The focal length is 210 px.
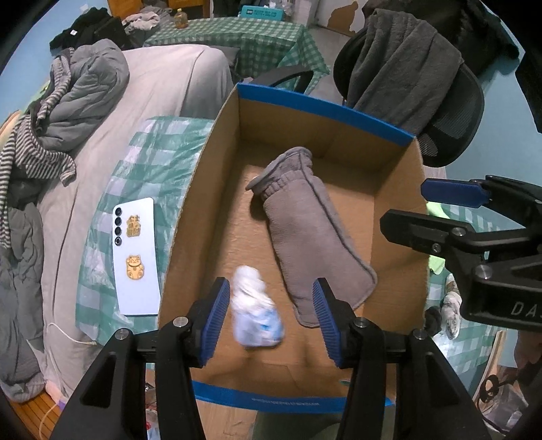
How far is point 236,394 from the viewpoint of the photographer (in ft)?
0.434

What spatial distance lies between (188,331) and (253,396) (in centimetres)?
12.1

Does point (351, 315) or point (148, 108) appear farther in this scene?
point (148, 108)

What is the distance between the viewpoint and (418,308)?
0.152 metres

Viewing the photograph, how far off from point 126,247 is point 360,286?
1.027 feet

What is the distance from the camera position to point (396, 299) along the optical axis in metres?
0.189

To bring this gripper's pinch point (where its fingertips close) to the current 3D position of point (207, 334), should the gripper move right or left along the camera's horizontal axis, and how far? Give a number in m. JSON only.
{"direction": "left", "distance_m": 0.025}

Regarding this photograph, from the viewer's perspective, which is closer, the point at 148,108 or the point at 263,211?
the point at 263,211

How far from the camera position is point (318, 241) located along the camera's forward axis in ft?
0.716

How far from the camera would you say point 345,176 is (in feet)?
0.954

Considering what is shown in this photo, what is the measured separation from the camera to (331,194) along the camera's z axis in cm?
28.3

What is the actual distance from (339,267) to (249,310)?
112 millimetres

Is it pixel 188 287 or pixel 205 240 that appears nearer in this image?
pixel 188 287

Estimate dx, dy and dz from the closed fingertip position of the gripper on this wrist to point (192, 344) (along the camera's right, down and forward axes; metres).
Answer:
(-0.030, 0.011, -0.062)

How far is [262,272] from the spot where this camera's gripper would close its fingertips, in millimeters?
123

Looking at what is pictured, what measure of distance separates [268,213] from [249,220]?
0.049 metres

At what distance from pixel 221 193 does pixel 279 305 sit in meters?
0.158

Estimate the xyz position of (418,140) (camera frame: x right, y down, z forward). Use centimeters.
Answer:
(45.2, -26.5, 46.9)

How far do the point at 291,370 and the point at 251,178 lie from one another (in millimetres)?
256

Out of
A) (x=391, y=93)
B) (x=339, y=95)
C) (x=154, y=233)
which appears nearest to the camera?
(x=154, y=233)

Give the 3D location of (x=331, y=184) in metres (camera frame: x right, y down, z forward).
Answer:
(0.088, -0.062, 0.286)

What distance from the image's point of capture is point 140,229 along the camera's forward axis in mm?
245

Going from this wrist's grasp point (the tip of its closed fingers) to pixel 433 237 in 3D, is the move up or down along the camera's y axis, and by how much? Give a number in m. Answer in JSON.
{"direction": "up", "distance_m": 0.031}

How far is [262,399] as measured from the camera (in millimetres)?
131

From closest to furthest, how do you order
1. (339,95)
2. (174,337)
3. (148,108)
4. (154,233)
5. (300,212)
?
(174,337), (300,212), (154,233), (148,108), (339,95)

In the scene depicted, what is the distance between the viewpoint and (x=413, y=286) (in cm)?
16.8

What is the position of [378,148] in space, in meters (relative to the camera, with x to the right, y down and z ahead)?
(0.143, -0.104, 0.232)
